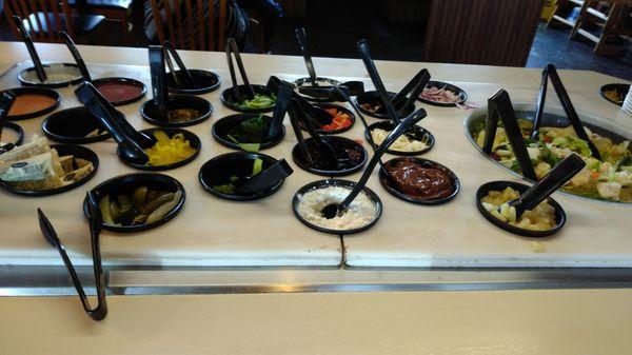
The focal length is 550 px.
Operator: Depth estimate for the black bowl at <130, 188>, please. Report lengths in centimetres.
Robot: 92 cm
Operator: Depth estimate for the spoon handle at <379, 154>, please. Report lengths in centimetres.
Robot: 86 cm
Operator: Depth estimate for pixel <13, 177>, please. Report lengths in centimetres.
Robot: 86 cm
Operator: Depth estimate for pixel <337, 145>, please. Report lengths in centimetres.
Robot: 109 cm
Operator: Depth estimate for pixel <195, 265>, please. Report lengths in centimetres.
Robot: 81 cm
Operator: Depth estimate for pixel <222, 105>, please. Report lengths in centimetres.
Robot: 120 cm
